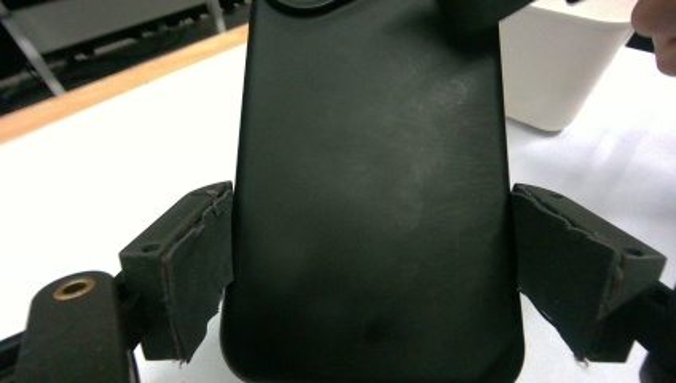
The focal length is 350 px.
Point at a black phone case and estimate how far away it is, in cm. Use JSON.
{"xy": [372, 299], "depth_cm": 8.2}
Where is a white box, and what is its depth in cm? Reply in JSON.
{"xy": [562, 39], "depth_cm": 23.5}
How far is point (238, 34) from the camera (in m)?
0.497
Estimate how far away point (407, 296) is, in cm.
8.3
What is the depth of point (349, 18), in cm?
9.2
